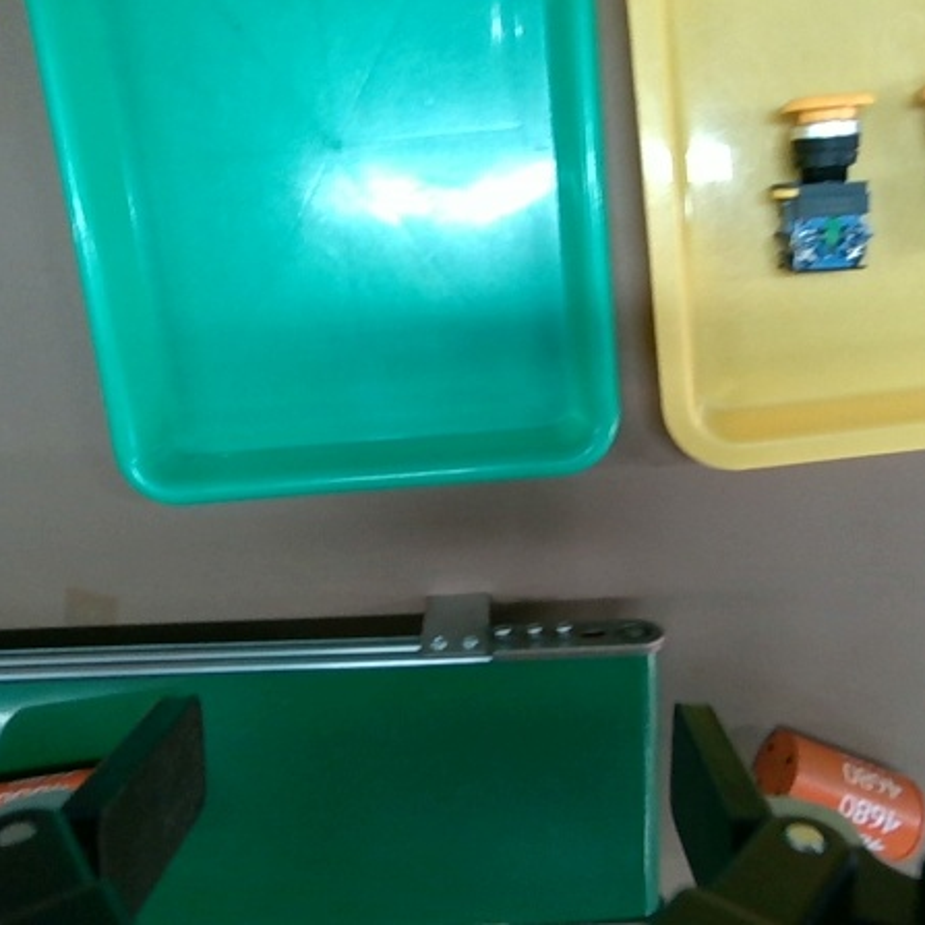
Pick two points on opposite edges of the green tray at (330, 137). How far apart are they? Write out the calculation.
Physical span ≈ 25.0 cm
Edge pixels: (71, 219), (600, 188)
Span in the image = √((600 - 71)² + (219 - 188)²) = 530 px
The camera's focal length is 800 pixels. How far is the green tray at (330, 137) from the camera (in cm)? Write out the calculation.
Distance = focal length × physical span / span in the image = 800 × 25.0 / 530 = 37.7 cm
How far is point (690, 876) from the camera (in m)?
0.476
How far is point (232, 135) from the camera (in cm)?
38.8
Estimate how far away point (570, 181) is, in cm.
38.4
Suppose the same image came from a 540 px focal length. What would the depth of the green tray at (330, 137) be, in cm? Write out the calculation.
Distance = focal length × physical span / span in the image = 540 × 25.0 / 530 = 25.5 cm
